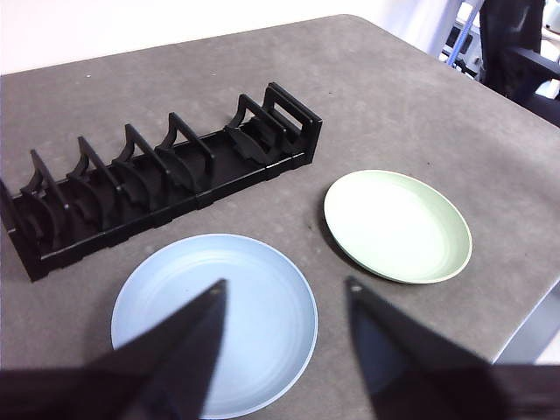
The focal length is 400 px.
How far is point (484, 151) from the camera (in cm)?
72.2
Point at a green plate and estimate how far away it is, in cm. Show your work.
Location: (399, 224)
Endpoints: (327, 192), (467, 263)
Size in the image = √((467 - 327)² + (263 - 192)²) = 157 px
Real size ≈ 20.0 cm
Depth = focal length × real size / size in the image = 400 × 20.0 / 157 = 51.0 cm
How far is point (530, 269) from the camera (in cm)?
53.8
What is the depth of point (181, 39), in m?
0.825
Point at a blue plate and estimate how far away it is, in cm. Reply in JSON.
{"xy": [249, 318], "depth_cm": 41.8}
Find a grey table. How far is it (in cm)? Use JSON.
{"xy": [393, 97], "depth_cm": 81.1}
